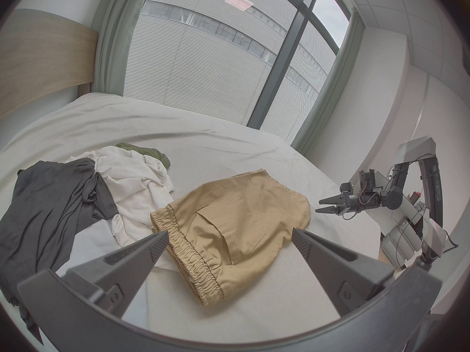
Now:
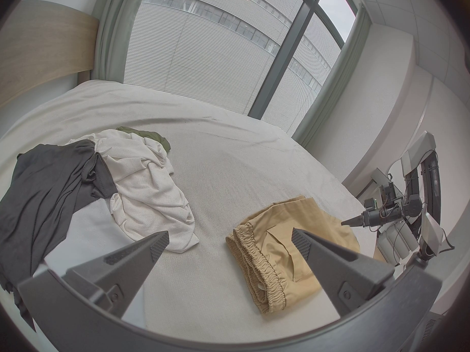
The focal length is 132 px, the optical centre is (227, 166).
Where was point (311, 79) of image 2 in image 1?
[308, 86]
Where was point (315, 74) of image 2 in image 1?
[312, 81]
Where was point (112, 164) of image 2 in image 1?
[112, 185]
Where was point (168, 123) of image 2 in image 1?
[168, 138]
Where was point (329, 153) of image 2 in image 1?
[329, 159]
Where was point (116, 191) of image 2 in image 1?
[117, 212]
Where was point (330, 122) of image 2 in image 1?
[328, 128]
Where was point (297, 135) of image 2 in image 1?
[297, 143]
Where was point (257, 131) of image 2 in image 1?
[257, 141]
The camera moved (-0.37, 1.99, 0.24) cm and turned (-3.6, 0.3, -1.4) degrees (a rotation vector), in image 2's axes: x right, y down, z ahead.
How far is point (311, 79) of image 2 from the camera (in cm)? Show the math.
Same point in image 1: (308, 86)
Lens distortion: too large to triangulate
Depth ≈ 124.3 cm
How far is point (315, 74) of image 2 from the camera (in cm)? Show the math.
Same point in image 1: (312, 81)
Lens distortion: too large to triangulate
Depth ≈ 121.2 cm
